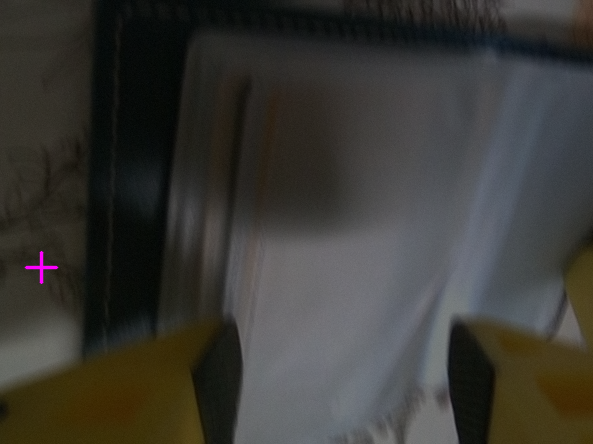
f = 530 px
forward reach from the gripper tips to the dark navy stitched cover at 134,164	0.01 metres
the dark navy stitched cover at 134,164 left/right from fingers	0.04 metres left
